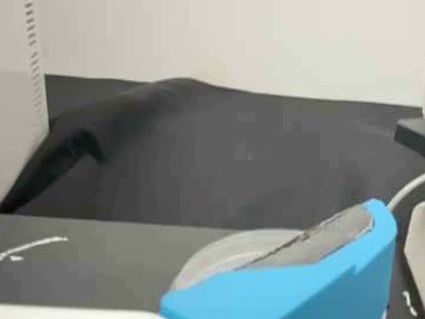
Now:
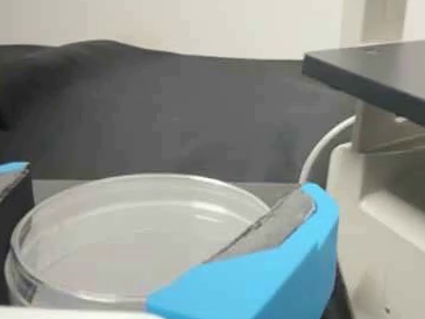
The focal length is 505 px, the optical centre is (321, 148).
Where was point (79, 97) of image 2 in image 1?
[166, 133]
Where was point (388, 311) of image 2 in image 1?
out of view
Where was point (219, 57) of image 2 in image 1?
[289, 98]
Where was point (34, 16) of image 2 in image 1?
[126, 55]
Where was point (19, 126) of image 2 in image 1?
[116, 158]
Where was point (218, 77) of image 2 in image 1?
[289, 118]
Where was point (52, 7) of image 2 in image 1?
[143, 47]
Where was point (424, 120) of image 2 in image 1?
out of view
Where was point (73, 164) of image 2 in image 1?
[164, 197]
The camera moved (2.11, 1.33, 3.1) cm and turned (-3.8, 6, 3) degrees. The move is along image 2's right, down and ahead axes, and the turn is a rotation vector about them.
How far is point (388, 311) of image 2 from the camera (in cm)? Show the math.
Same point in image 1: out of view, so can't triangulate
Depth ≈ 29.7 cm
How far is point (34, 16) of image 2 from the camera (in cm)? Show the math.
Same point in image 1: (126, 55)
Lens distortion: too large to triangulate
Depth ≈ 105.7 cm
